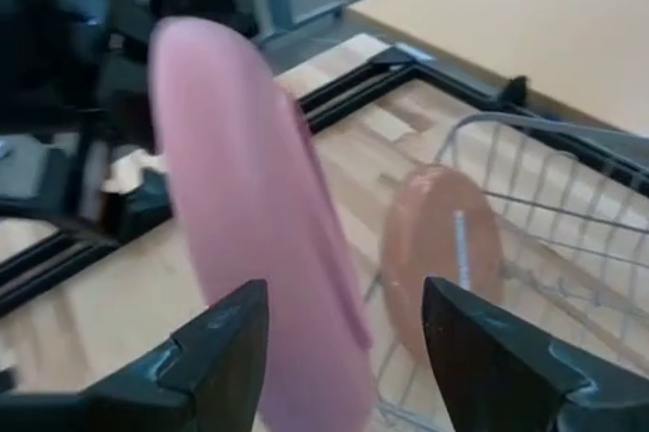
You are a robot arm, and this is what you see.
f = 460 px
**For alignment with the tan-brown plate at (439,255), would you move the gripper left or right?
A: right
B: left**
A

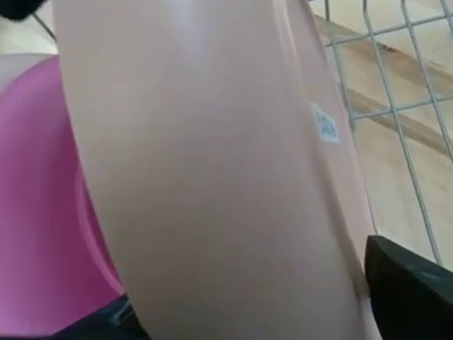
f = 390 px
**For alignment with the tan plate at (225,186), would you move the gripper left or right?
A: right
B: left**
B

